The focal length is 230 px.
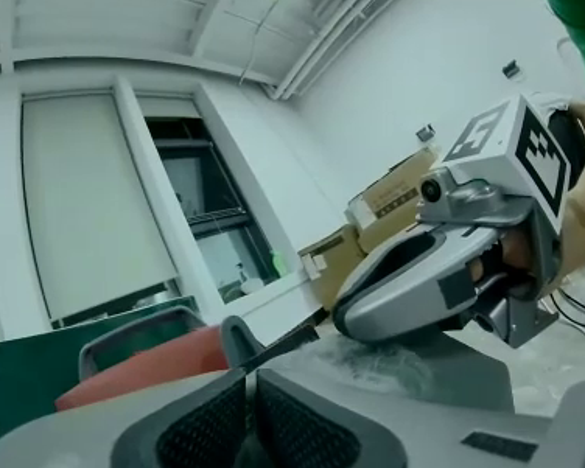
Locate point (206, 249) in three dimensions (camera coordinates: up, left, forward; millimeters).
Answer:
(-113, 650, 1699)

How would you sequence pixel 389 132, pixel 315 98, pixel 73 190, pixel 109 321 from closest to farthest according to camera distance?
pixel 109 321, pixel 73 190, pixel 389 132, pixel 315 98

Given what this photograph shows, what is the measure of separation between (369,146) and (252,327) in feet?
7.735

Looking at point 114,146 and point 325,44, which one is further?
point 325,44

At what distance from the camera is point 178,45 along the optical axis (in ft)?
5.845

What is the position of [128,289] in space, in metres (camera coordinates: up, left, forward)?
(-0.300, 0.890, 1.069)

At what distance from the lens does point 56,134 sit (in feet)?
3.602

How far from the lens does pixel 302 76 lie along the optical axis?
2.639m

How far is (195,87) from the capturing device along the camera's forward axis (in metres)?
2.097

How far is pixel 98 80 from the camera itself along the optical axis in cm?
137.2

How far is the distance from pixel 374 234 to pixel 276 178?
42.50 inches

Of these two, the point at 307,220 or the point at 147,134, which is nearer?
the point at 147,134

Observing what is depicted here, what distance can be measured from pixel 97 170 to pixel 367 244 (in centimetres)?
175.6

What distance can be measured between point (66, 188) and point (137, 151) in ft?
1.790

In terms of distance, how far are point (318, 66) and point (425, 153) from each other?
236.1 cm

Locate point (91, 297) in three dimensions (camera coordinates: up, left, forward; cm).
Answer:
(-31.9, 103.0, 91.6)

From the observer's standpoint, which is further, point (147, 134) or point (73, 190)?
point (147, 134)

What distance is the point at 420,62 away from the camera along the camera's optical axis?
2148 mm

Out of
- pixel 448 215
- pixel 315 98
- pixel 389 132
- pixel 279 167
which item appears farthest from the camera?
pixel 315 98

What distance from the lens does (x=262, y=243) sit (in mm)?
1977

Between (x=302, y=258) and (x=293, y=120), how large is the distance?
197.9 cm

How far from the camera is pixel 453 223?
0.155 metres

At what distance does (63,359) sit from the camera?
0.973 feet
